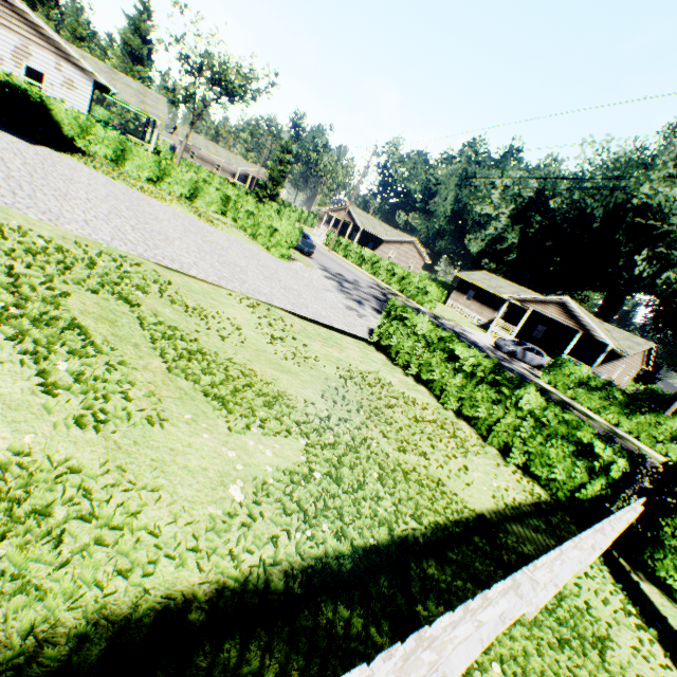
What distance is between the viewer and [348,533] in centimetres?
353

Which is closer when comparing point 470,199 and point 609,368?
point 609,368

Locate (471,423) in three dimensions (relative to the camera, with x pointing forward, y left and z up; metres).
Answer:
(9.35, -3.67, -2.35)

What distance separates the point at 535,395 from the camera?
815 centimetres

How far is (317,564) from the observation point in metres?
2.87

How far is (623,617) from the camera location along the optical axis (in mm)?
5105

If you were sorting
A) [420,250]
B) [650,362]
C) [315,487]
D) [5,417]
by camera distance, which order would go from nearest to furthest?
[5,417] < [315,487] < [650,362] < [420,250]

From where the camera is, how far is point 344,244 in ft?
141

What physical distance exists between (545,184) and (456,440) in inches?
2365

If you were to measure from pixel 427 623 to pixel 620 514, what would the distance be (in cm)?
324

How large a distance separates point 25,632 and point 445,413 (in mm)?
9182

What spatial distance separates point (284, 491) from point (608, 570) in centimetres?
654

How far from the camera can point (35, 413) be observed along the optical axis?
265cm

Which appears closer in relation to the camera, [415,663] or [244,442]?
[415,663]

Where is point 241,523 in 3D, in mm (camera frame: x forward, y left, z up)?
(2820, 806, -1538)

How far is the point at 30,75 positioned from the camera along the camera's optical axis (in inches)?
1024

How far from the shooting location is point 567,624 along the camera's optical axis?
4.32 meters

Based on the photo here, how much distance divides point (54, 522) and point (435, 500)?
15.5ft

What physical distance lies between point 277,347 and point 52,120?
22.6m

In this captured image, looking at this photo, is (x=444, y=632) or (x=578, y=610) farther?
(x=578, y=610)

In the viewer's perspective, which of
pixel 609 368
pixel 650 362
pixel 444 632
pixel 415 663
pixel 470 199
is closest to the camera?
pixel 415 663

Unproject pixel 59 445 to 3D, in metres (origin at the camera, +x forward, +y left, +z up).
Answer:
(2.62, 2.16, -0.83)

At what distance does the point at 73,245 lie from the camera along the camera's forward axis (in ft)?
19.4
